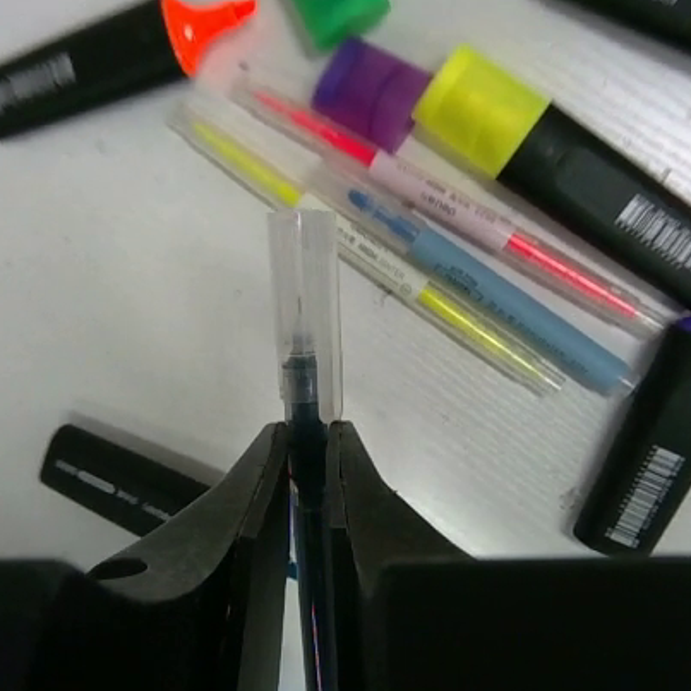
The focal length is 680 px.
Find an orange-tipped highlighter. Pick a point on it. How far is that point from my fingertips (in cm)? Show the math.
Where the fingertips would meet: at (312, 437), depth ≈ 14.9 cm
Orange-tipped highlighter: at (148, 45), depth ≈ 20.9 cm
Forward = object depth − fingertip depth = 20.9 − 14.9 = 6.0 cm
Right of the fingertips ≈ -5.3 cm
Down from the fingertips ≈ -11.3 cm
Straight-line distance = √(forward² + right² + down²) = √(6.0² + (-5.3)² + (-11.3)²) = 13.8 cm
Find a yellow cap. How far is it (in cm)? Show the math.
Pixel: (475, 108)
Edge pixels: (432, 80), (522, 140)
Apparent span = √((522 − 432)² + (140 − 80)²) = 108 px
Physical span ≈ 3.1 cm
Depth = focal length × physical span / apparent span = 680 × 3.1 / 108 = 19.5 cm
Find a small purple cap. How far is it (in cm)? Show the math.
Pixel: (369, 91)
Edge pixels: (328, 67), (410, 114)
Apparent span = √((410 − 328)² + (114 − 67)²) = 95 px
Physical span ≈ 2.9 cm
Depth = focal length × physical span / apparent span = 680 × 2.9 / 95 = 20.8 cm
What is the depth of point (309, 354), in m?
0.146
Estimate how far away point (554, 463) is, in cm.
21.9
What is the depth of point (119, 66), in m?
0.212
